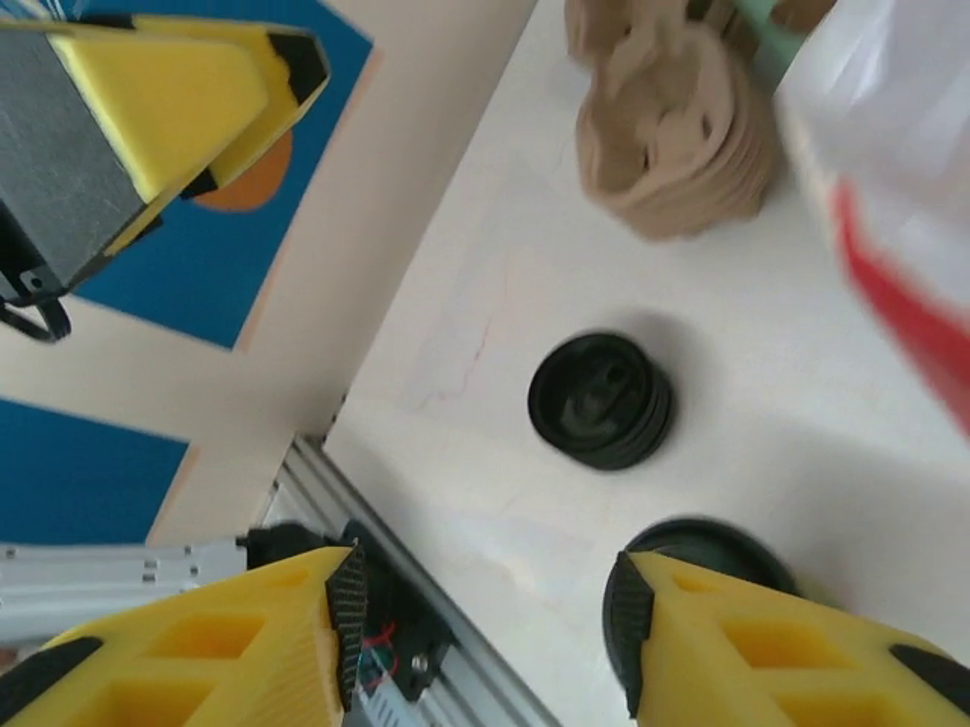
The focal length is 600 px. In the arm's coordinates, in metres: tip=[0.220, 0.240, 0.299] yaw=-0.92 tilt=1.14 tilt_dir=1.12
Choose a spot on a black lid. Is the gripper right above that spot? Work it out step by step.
Black lid: at (600, 400)
Going straight down, the gripper lands at: (920, 640)
Error right in the picture ≈ -0.136 m
Error up in the picture ≈ 0.151 m
Picture right, in the arm's axes = (cos(yaw), sin(yaw)) = (cos(-0.92), sin(-0.92)) = (0.606, -0.796)
Picture up, in the arm's axes = (-sin(yaw), cos(yaw)) = (0.796, 0.606)
Move = error right × picture right + error up × picture up = -0.136 × (0.606, -0.796) + 0.151 × (0.796, 0.606) = (0.038, 0.200) m
Goal = tip + move = (0.220, 0.240) + (0.038, 0.200) = (0.258, 0.440) m
Distance to move = √(0.038² + 0.200²) = 0.204 m
Lined up (within 0.02 m)? 0.204 ≥ 0.02, so no
